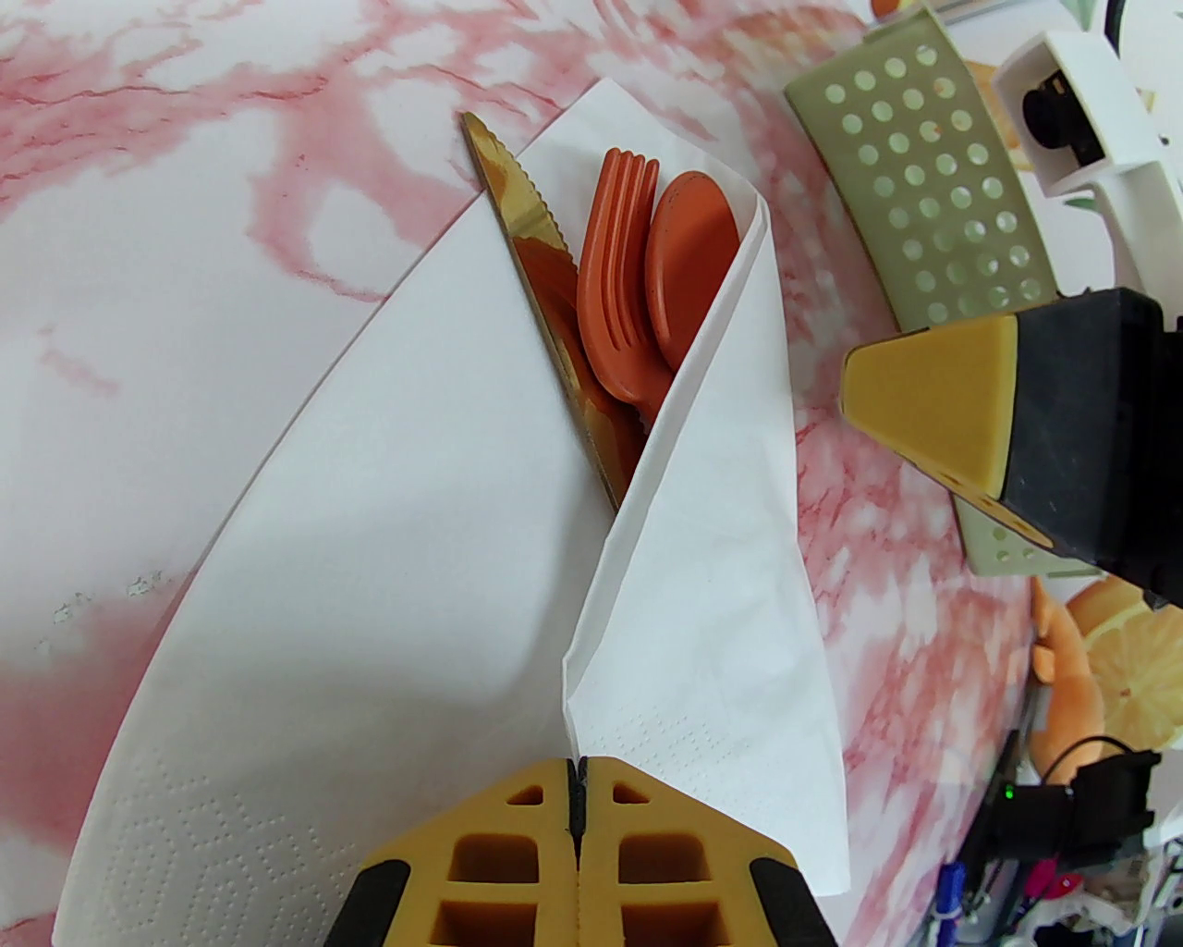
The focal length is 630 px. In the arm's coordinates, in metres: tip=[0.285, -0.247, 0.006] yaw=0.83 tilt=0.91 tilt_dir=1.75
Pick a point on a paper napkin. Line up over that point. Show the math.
Paper napkin: pixel (386, 556)
Going straight down, the gripper lands at: (527, 758)
Offset right in the image ≈ -0.025 m
Offset up in the image ≈ 0.032 m
Image right, in the arm's axes = (cos(yaw), sin(yaw)) = (cos(0.83), sin(0.83)) = (0.675, 0.738)
Image up, in the arm's axes = (-sin(yaw), cos(yaw)) = (-0.738, 0.675)
Move = offset right * image right + offset up * image up = -0.025 * (0.675, 0.738) + 0.032 * (-0.738, 0.675) = (-0.040, 0.003) m
Target = tip + move = (0.285, -0.247) + (-0.040, 0.003) = (0.245, -0.244) m
Length of the move = sqrt((-0.040)^2 + 0.003^2) = 0.040 m
Already lined up (within 0.02 m)? 0.040 >= 0.02, so no
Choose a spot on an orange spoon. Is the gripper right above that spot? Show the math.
Orange spoon: pixel (694, 248)
Going straight down, the gripper lands at: (527, 758)
Offset right in the image ≈ 0.029 m
Offset up in the image ≈ 0.096 m
Image right, in the arm's axes = (cos(yaw), sin(yaw)) = (cos(0.83), sin(0.83)) = (0.675, 0.738)
Image up, in the arm's axes = (-sin(yaw), cos(yaw)) = (-0.738, 0.675)
Move = offset right * image right + offset up * image up = 0.029 * (0.675, 0.738) + 0.096 * (-0.738, 0.675) = (-0.051, 0.086) m
Target = tip + move = (0.285, -0.247) + (-0.051, 0.086) = (0.234, -0.161) m
Length of the move = sqrt((-0.051)^2 + 0.086^2) = 0.100 m
Lined up (within 0.02 m)? 0.100 >= 0.02, so no
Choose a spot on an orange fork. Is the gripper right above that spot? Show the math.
Orange fork: pixel (613, 268)
Going straight down, the gripper lands at: (527, 758)
Offset right in the image ≈ 0.012 m
Offset up in the image ≈ 0.087 m
Image right, in the arm's axes = (cos(yaw), sin(yaw)) = (cos(0.83), sin(0.83)) = (0.675, 0.738)
Image up, in the arm's axes = (-sin(yaw), cos(yaw)) = (-0.738, 0.675)
Move = offset right * image right + offset up * image up = 0.012 * (0.675, 0.738) + 0.087 * (-0.738, 0.675) = (-0.056, 0.068) m
Target = tip + move = (0.285, -0.247) + (-0.056, 0.068) = (0.229, -0.179) m
Length of the move = sqrt((-0.056)^2 + 0.068^2) = 0.088 m
Lined up (within 0.02 m)? 0.088 >= 0.02, so no
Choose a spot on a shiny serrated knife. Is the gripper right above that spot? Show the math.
Shiny serrated knife: pixel (518, 204)
Going straight down, the gripper lands at: (527, 758)
Offset right in the image ≈ -0.006 m
Offset up in the image ≈ 0.097 m
Image right, in the arm's axes = (cos(yaw), sin(yaw)) = (cos(0.83), sin(0.83)) = (0.675, 0.738)
Image up, in the arm's axes = (-sin(yaw), cos(yaw)) = (-0.738, 0.675)
Move = offset right * image right + offset up * image up = -0.006 * (0.675, 0.738) + 0.097 * (-0.738, 0.675) = (-0.076, 0.061) m
Target = tip + move = (0.285, -0.247) + (-0.076, 0.061) = (0.209, -0.186) m
Length of the move = sqrt((-0.076)^2 + 0.061^2) = 0.097 m
Lined up (within 0.02 m)? 0.097 >= 0.02, so no
